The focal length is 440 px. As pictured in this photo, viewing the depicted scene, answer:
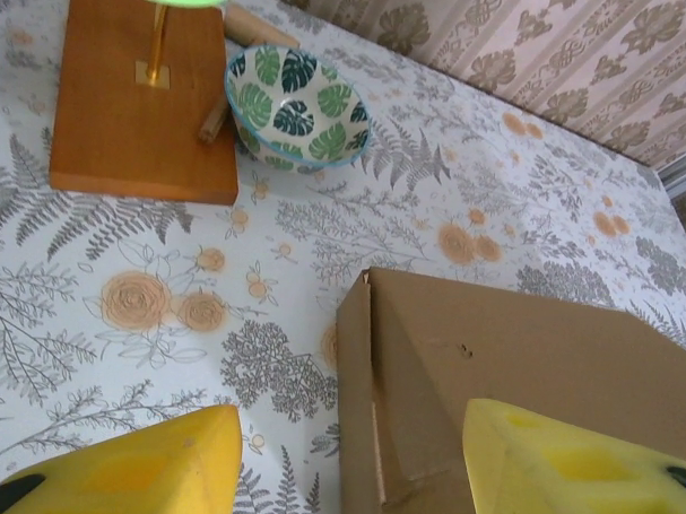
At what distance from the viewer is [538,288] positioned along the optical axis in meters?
0.460

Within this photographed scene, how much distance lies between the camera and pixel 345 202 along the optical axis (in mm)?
395

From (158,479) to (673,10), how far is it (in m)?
0.711

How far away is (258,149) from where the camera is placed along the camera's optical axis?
13.08 inches

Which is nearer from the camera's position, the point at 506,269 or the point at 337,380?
the point at 337,380

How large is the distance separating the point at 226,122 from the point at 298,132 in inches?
2.68

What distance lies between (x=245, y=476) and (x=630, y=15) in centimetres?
64.8

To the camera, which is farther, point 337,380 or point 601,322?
point 601,322

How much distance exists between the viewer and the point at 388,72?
1.717 ft

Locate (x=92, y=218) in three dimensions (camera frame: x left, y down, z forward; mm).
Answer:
(165, -25, 289)

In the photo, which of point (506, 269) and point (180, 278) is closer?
point (180, 278)

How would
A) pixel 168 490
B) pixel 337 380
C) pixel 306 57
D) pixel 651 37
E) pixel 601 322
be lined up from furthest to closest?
pixel 651 37 > pixel 306 57 > pixel 601 322 > pixel 337 380 > pixel 168 490

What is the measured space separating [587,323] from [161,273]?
0.313 meters

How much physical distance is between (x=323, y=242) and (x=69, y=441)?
216 mm

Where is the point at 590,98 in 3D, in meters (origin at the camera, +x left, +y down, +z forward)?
(-0.361, -0.231, 0.637)

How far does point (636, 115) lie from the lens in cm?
66.6

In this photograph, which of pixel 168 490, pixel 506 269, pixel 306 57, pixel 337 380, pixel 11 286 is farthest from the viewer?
pixel 506 269

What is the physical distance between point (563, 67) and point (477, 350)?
51.2 centimetres

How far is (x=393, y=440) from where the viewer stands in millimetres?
227

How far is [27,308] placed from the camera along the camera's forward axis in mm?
249

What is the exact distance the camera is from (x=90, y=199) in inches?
11.60

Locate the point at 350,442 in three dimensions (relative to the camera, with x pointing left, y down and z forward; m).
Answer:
(-0.005, 0.115, 0.272)

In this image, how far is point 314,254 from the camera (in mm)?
354
